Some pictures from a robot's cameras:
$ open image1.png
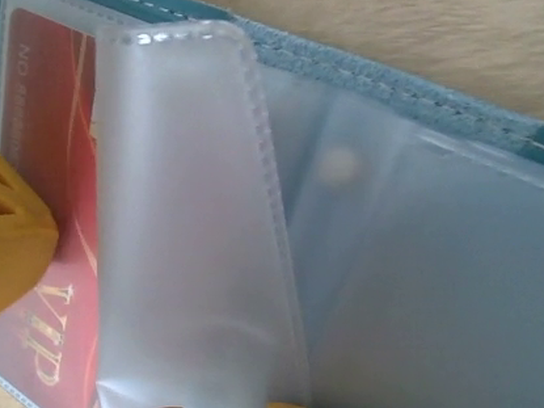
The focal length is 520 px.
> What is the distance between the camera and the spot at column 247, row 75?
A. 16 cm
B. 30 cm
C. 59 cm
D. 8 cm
D. 8 cm
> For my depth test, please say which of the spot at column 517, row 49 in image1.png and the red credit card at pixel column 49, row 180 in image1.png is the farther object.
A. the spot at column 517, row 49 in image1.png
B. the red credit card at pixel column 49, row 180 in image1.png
B. the red credit card at pixel column 49, row 180 in image1.png
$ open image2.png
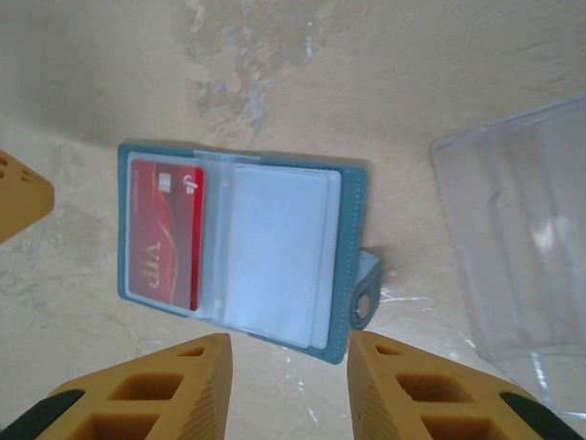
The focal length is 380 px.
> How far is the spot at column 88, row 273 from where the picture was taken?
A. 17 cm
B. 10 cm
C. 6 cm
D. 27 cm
D. 27 cm
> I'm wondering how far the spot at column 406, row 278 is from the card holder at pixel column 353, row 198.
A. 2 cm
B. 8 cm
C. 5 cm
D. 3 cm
C. 5 cm
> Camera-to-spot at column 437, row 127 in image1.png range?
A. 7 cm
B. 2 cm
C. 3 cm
A. 7 cm
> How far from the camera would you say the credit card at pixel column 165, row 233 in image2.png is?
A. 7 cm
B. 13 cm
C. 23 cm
C. 23 cm
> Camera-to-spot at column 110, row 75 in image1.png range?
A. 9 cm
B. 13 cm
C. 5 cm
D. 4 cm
A. 9 cm
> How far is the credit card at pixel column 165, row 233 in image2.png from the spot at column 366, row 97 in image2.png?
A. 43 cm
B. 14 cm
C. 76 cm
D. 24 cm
B. 14 cm
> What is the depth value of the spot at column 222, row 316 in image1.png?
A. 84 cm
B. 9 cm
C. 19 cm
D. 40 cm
B. 9 cm
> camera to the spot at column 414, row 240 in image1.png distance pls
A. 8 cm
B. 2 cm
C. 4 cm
A. 8 cm
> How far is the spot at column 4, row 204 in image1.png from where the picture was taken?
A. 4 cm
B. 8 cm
B. 8 cm
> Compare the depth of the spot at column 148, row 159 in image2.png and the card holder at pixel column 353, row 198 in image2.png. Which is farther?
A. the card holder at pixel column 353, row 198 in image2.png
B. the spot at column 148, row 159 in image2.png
B. the spot at column 148, row 159 in image2.png
